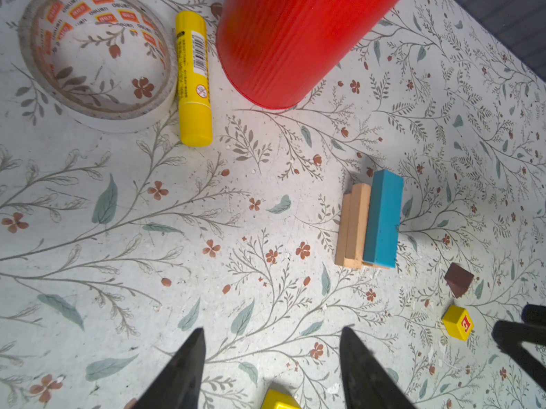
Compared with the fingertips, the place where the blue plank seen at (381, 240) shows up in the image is higher.
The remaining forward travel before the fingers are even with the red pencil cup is 132 millimeters.
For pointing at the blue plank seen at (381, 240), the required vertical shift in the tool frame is down.
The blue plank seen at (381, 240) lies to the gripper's right.
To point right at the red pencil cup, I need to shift 10 millimeters to the right and 112 millimeters up.
